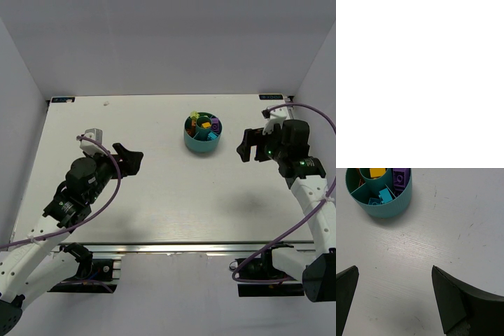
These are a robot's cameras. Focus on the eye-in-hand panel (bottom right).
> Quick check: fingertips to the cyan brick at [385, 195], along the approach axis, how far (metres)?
approximately 0.196 metres
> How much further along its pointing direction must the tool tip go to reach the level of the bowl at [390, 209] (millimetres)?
approximately 191 millimetres
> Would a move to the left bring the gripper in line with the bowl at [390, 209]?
yes
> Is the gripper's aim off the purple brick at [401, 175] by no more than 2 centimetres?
yes
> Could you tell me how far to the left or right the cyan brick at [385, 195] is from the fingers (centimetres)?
2.7 centimetres to the left
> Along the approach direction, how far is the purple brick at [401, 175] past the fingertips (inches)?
approximately 9.3 inches
